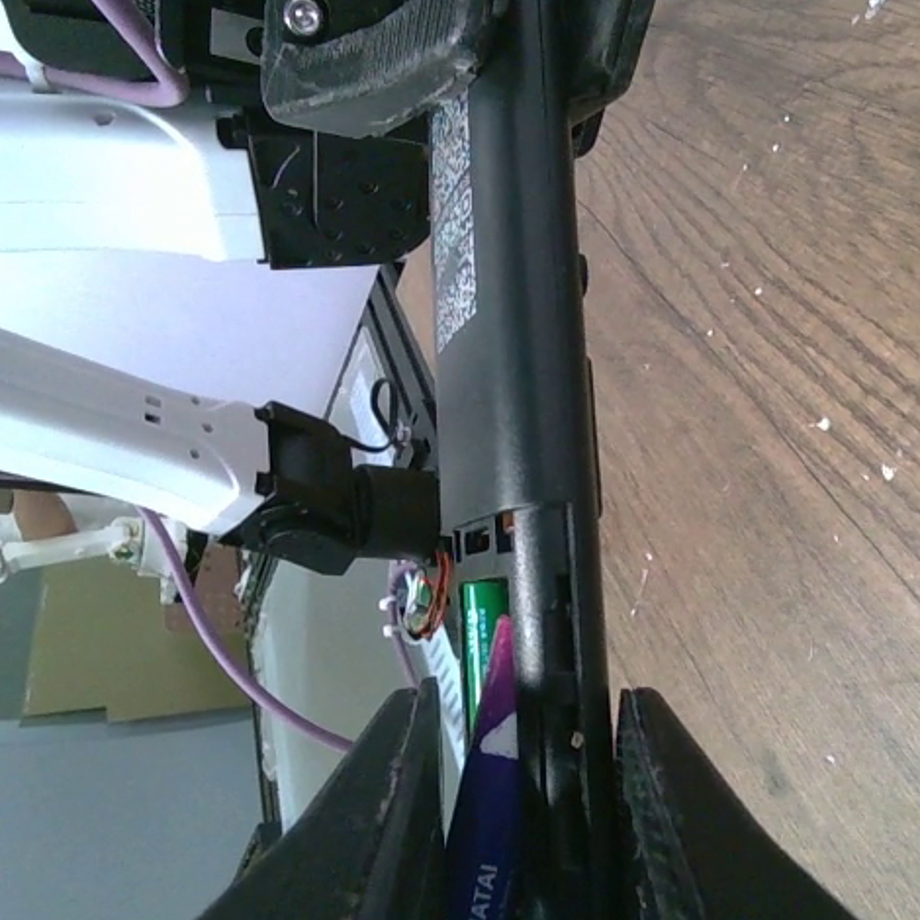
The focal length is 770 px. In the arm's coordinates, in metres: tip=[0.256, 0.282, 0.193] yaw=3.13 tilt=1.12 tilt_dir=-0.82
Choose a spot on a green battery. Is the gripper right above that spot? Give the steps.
Green battery: at (486, 599)
Where the gripper would land: (562, 733)
Gap right in the picture ≈ -0.008 m
Gap up in the picture ≈ 0.017 m
Picture right, in the arm's axes = (cos(yaw), sin(yaw)) = (cos(3.13), sin(3.13)) = (-1.000, 0.012)
Picture up, in the arm's axes = (-sin(yaw), cos(yaw)) = (-0.012, -1.000)
Move = gap right · picture right + gap up · picture up = -0.008 · (-1.000, 0.012) + 0.017 · (-0.012, -1.000) = (0.008, -0.017) m
Goal = tip + move = (0.256, 0.282) + (0.008, -0.017) = (0.264, 0.265) m
Length of the move = √(0.008² + (-0.017)²) = 0.019 m
Lined up (within 0.02 m)? 0.019 < 0.02, so yes
